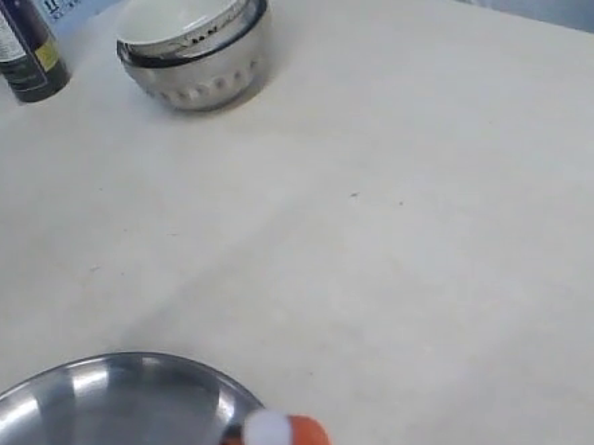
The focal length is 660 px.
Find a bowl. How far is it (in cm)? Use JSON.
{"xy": [204, 81], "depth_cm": 53.4}
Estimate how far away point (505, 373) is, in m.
0.329
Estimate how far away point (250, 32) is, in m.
0.523
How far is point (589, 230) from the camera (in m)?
0.370
